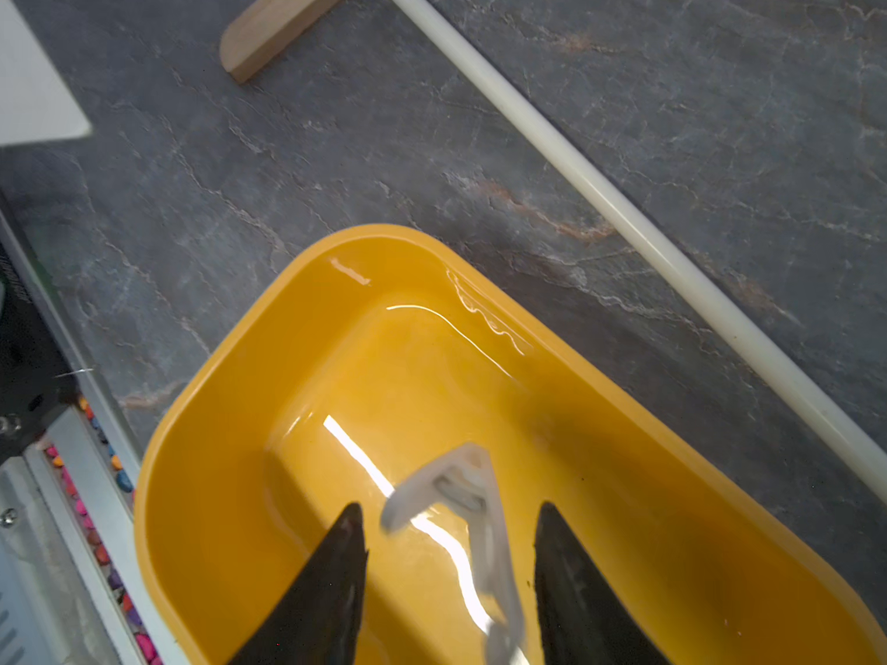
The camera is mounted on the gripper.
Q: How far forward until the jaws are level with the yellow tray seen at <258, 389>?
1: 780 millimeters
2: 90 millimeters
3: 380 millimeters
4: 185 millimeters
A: 2
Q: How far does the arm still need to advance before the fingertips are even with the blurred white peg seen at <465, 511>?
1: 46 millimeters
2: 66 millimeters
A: 2
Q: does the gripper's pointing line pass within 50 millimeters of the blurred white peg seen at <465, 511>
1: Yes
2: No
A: 2
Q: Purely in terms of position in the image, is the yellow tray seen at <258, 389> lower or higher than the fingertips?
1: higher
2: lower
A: 1
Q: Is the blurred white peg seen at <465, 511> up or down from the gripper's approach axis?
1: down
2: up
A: 1
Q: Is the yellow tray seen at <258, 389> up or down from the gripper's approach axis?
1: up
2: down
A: 2
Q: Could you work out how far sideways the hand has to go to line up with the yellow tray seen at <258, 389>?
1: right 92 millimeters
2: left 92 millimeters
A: 2
